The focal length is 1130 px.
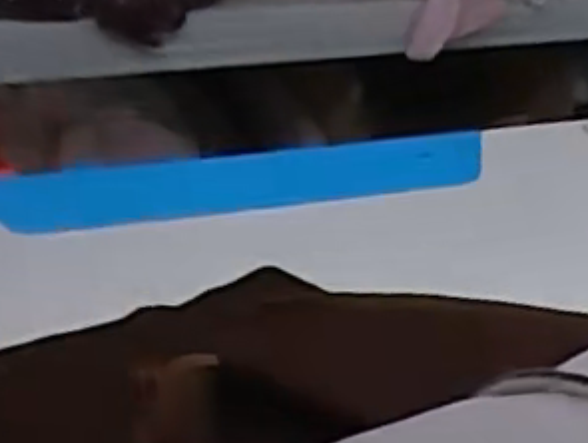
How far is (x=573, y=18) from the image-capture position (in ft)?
4.358

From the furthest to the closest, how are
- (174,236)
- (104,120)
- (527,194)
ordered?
(104,120) → (527,194) → (174,236)

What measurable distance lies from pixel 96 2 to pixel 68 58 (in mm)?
67

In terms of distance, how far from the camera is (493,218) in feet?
2.129

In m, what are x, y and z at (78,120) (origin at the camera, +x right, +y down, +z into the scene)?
(-0.271, -0.128, 1.451)

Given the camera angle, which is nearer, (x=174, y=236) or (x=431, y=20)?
(x=174, y=236)

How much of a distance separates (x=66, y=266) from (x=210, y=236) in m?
0.075

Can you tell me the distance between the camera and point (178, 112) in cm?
142.2

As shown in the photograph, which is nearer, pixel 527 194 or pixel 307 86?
pixel 527 194

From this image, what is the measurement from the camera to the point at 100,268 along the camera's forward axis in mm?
598

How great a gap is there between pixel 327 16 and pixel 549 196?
0.678 metres

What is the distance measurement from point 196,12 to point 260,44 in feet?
0.334

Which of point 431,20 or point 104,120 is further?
point 104,120

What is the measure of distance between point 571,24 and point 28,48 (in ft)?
2.070

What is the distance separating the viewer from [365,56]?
4.226 ft

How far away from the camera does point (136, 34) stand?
118.8 centimetres

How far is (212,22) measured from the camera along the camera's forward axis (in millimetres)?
1240

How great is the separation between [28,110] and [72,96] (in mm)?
61

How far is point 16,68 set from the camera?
115.8 cm

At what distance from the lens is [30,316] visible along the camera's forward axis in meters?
0.611

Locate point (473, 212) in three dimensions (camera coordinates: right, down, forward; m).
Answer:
(0.103, -0.005, 0.646)

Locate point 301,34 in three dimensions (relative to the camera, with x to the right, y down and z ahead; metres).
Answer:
(0.009, -0.212, 1.285)

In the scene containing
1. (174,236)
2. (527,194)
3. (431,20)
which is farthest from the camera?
(431,20)
